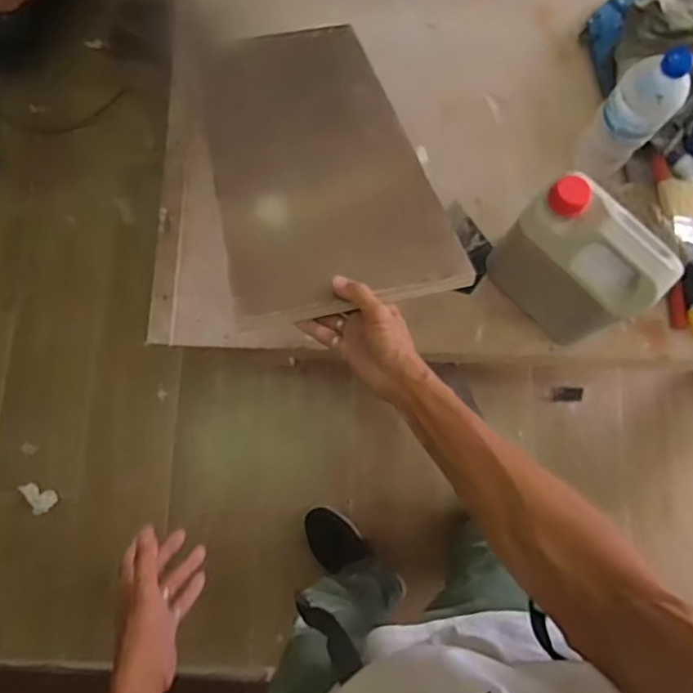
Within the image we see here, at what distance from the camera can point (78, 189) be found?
4.968ft

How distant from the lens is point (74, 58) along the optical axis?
1529 millimetres

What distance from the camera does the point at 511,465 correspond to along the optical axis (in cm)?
50.7

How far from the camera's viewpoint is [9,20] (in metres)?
1.45

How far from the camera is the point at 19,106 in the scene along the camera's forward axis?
5.067 feet

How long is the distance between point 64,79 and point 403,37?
3.301ft

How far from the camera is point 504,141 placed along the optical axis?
948 millimetres

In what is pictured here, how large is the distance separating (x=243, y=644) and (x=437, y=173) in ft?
3.42

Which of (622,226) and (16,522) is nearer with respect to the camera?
(622,226)

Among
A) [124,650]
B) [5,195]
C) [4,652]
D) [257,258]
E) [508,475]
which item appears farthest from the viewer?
[5,195]

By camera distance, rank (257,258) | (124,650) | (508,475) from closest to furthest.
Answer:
(508,475) → (124,650) → (257,258)

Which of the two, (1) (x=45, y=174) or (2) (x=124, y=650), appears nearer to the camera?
(2) (x=124, y=650)

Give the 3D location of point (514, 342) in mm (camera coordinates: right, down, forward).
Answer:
(242, -8, 905)

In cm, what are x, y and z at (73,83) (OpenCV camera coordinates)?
(-69.8, -67.1, 154.0)

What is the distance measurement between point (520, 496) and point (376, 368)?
0.18 meters

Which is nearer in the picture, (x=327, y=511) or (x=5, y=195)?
(x=327, y=511)

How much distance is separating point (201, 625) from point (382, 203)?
1.05m

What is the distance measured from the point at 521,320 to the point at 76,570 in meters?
1.12

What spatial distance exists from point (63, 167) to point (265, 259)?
113.4 centimetres

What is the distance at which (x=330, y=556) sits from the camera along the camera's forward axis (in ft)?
4.40

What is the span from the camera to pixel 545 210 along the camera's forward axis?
70.3cm

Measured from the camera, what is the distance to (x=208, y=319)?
0.91 m

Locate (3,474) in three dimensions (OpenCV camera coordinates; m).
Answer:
(-0.767, 0.282, 1.406)
